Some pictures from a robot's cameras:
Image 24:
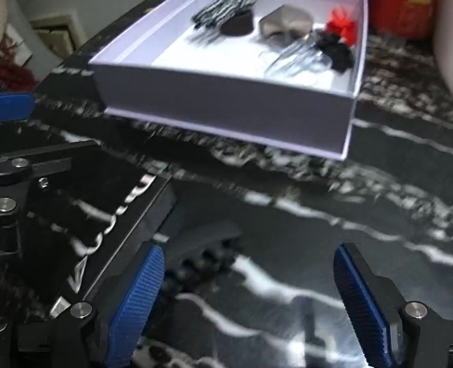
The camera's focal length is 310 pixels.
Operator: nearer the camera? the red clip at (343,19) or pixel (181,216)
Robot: The nearer one is pixel (181,216).
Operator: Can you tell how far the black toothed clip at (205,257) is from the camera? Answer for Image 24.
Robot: Depth: 0.175 m.
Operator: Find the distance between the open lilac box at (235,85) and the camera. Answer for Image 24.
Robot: 0.207 m from the camera.
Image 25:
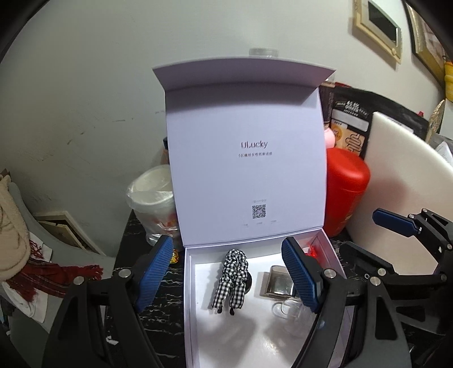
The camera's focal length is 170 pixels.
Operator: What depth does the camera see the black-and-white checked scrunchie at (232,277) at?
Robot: 0.217 m or so.
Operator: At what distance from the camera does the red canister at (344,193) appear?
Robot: It's 0.222 m away.
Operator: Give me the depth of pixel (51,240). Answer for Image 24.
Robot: Depth: 0.208 m.
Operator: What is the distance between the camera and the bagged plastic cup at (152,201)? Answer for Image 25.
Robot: It's 0.221 m away.
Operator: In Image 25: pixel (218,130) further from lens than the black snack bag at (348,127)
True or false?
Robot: False.
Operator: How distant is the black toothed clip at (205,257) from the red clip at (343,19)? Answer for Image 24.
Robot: About 0.302 m, straight-line.
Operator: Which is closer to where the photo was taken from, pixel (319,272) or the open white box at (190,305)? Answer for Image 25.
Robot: That would be pixel (319,272).
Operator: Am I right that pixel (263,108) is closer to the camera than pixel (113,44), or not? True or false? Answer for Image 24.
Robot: True.
